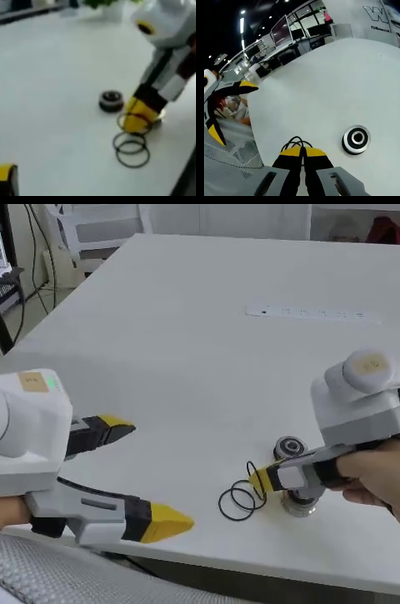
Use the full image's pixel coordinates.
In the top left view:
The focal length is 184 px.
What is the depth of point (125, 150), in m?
0.228
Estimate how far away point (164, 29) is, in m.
0.201
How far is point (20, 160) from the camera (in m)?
0.207
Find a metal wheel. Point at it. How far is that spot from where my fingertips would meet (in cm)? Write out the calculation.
Where the fingertips would meet: pixel (110, 166), depth ≈ 11.6 cm
Metal wheel: pixel (110, 101), depth ≈ 29.7 cm
Forward = object depth - fingertip depth = 29.7 - 11.6 = 18.1 cm
Right of the fingertips ≈ 0.6 cm
Down from the fingertips ≈ -2.5 cm
Straight-line distance = sqrt(forward^2 + right^2 + down^2) = sqrt(18.1^2 + 0.6^2 + (-2.5)^2) = 18.3 cm
